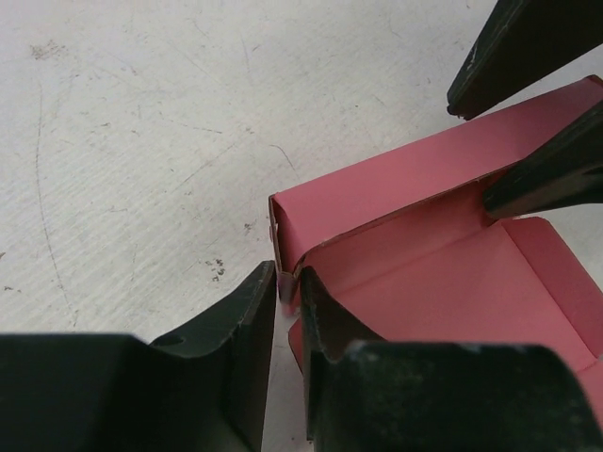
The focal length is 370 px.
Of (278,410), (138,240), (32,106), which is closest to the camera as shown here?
(278,410)

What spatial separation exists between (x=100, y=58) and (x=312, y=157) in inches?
5.64

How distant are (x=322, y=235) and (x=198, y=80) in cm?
15.5

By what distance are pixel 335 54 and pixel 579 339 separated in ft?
0.677

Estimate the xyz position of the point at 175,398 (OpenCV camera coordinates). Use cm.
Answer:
(-1.5, 2.1, 4.6)

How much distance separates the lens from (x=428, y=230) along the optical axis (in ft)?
0.615

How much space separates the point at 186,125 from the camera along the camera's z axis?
0.690 feet

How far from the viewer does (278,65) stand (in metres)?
0.226

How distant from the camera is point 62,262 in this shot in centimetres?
18.4

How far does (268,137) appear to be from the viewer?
0.211 metres

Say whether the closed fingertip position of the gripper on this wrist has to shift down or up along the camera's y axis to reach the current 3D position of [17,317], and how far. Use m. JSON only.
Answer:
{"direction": "down", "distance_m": 0.025}

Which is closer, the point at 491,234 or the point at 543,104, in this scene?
the point at 543,104

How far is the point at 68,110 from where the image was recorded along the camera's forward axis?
21.0 cm

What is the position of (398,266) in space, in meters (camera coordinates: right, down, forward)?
(0.050, 0.018, 0.187)

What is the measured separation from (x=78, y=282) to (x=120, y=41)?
149 mm

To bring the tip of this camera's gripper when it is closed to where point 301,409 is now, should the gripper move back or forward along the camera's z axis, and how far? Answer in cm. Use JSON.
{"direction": "forward", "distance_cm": 1.9}

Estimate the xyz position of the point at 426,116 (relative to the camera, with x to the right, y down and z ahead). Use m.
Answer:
(0.076, -0.068, 0.220)

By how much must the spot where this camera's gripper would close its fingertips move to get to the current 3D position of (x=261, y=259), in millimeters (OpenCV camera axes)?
(-14, -2, 40)

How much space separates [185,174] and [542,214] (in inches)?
7.82

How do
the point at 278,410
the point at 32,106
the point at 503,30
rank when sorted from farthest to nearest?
the point at 32,106 > the point at 278,410 > the point at 503,30

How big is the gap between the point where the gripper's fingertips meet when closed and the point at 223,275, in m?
0.049

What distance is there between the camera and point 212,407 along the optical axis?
0.185ft

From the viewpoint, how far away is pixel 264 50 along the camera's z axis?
0.229 m

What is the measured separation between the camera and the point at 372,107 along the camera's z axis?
22.0 centimetres

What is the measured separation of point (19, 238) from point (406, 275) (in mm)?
197

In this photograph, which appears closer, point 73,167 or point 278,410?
point 278,410

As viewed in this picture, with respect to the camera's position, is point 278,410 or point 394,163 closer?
point 394,163
